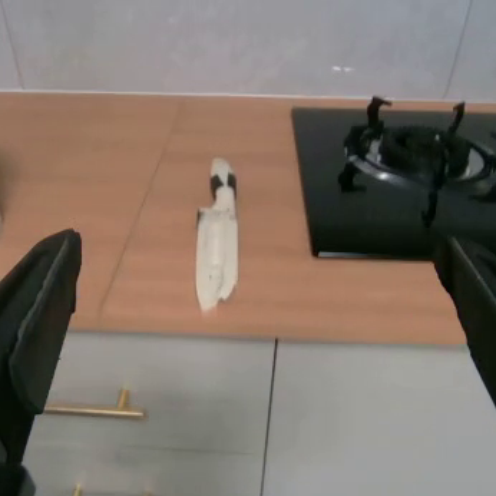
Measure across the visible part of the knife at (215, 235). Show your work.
Physical size ≈ 4.2 cm
Edges: (197, 235), (237, 235)
Size in the image = 237 − 197 = 40 px
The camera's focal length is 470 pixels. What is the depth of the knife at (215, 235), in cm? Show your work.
Distance from the camera = focal length × physical size / size in the image = 470 × 4.2 / 40 = 49.4 cm
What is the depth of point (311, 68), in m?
0.85
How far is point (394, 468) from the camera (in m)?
0.62
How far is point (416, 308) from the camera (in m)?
0.42
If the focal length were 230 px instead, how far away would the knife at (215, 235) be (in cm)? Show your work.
Distance from the camera = focal length × physical size / size in the image = 230 × 4.2 / 40 = 24.1 cm
